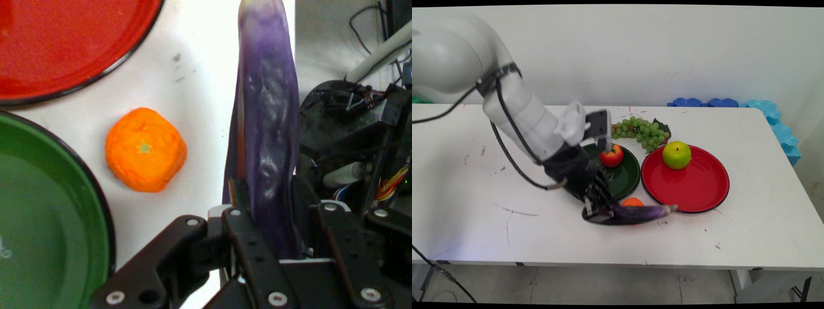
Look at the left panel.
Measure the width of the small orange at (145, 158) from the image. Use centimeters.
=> ~5.6 centimeters
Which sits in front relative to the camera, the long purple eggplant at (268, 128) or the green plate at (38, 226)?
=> the long purple eggplant
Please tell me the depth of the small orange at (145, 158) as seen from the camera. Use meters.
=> ~0.270 meters
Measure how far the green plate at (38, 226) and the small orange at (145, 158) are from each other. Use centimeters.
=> ~9.8 centimeters
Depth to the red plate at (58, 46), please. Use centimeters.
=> ~31.5 centimeters
